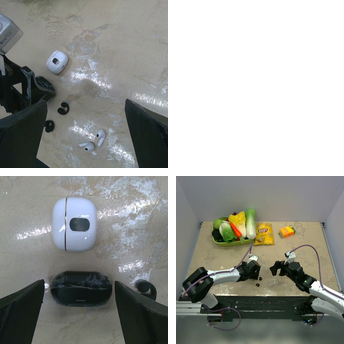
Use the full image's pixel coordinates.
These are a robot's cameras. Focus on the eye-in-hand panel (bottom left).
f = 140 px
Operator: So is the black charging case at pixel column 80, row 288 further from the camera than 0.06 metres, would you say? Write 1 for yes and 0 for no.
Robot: 1
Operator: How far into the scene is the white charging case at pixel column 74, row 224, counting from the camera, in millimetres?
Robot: ~128 millimetres
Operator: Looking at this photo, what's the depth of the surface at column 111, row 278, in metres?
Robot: ~0.160 metres
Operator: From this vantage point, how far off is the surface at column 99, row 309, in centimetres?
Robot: ~16.8 centimetres
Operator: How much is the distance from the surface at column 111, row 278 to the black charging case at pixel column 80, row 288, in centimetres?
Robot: ~4.3 centimetres
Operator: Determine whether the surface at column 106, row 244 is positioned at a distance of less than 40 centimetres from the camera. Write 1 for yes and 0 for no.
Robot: 1
